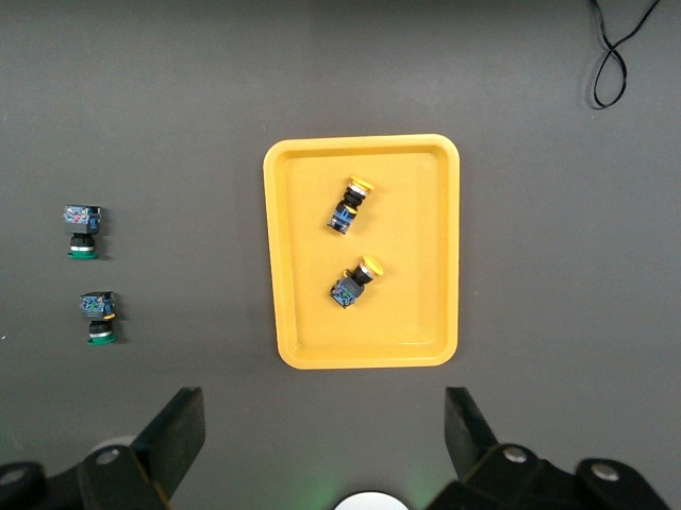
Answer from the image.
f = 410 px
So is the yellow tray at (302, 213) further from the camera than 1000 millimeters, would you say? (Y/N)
N

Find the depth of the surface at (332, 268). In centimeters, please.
61.1

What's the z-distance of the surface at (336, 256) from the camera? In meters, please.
0.607

